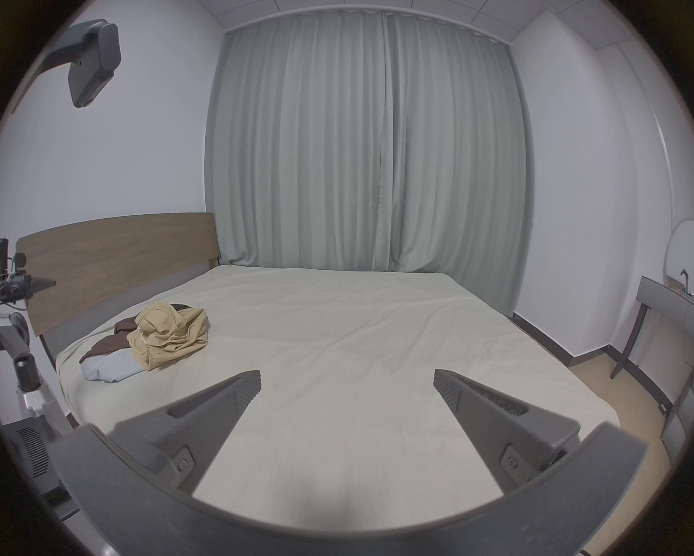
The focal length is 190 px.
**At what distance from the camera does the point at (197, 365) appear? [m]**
about 0.424 m

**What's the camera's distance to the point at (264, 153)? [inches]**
about 48.7 in

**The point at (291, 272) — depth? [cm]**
about 137.7 cm

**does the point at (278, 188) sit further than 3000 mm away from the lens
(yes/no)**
no

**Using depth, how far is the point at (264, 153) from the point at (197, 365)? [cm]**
about 149.3 cm

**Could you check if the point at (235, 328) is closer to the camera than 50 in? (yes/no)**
yes

